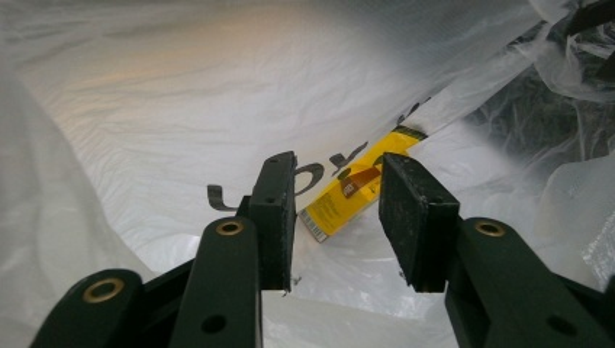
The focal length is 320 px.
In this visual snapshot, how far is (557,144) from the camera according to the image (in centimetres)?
43.7

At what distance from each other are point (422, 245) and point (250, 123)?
0.307 metres

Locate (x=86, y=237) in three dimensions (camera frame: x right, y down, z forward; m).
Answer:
(-0.186, 0.053, 0.262)

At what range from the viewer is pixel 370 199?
228 millimetres

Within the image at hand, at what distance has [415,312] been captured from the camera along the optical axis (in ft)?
1.010

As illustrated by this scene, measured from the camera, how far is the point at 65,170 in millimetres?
283

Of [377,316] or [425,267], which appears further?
[377,316]

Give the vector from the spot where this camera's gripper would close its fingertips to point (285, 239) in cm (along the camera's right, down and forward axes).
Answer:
(-1.6, 1.5, -3.2)

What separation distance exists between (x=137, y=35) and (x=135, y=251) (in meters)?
0.279

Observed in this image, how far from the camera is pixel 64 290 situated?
0.242 m

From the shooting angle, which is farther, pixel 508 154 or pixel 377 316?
pixel 508 154

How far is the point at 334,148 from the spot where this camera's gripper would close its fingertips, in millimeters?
263

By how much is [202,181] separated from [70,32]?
25.5 cm

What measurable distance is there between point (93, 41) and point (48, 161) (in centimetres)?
17.3

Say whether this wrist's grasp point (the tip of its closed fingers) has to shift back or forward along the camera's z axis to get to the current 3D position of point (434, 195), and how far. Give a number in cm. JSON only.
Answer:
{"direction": "back", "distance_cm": 3.4}

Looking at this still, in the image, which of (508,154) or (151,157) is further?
(508,154)

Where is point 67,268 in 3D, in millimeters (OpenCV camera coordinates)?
(-191, 76, 249)

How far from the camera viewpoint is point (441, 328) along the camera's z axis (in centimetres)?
30.8

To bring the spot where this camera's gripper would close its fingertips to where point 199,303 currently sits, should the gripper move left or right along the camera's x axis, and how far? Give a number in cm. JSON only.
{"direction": "left", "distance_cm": 2.8}

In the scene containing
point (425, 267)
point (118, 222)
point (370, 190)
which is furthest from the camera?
point (118, 222)

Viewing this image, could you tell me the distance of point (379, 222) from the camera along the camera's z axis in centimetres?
34.3

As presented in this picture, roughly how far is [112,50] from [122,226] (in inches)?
9.10

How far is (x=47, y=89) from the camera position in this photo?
33.1 centimetres

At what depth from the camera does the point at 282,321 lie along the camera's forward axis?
0.271 metres

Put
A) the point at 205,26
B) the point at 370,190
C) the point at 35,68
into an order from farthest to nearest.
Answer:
the point at 205,26 → the point at 35,68 → the point at 370,190

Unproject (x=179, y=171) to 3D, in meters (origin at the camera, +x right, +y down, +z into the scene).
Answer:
(-0.127, -0.002, 0.310)

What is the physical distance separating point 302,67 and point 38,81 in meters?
0.298
